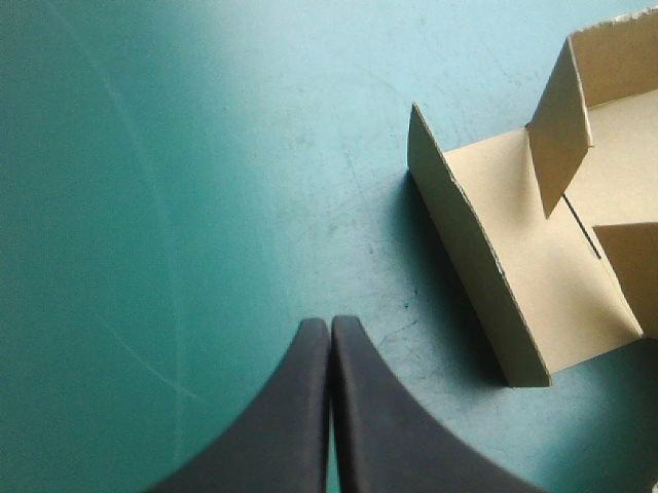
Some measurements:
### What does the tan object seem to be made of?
Cardboard.

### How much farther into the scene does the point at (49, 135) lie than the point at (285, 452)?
339 mm.

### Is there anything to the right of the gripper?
Yes, a tan object with raised flaps is to its right.

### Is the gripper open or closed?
The gripper looks closed, with its two fingers nearly touching.

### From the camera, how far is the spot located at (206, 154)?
405 mm.

